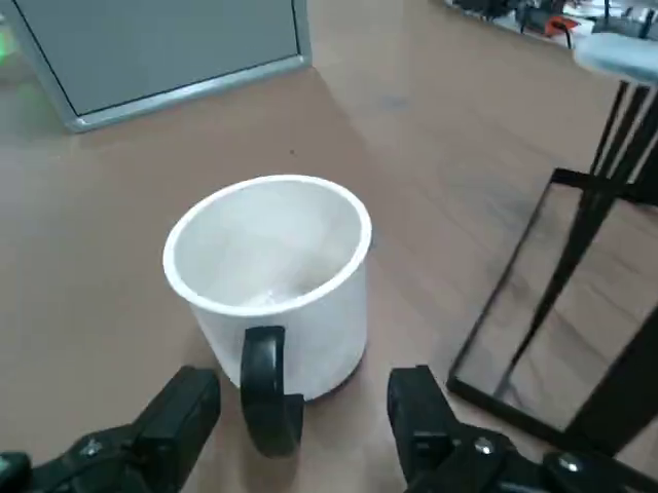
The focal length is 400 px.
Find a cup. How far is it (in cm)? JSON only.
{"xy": [263, 259], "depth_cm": 24.1}
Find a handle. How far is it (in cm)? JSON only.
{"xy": [272, 413], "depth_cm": 14.2}
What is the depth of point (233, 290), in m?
0.23
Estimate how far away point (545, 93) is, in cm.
46.3
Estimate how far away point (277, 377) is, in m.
0.14
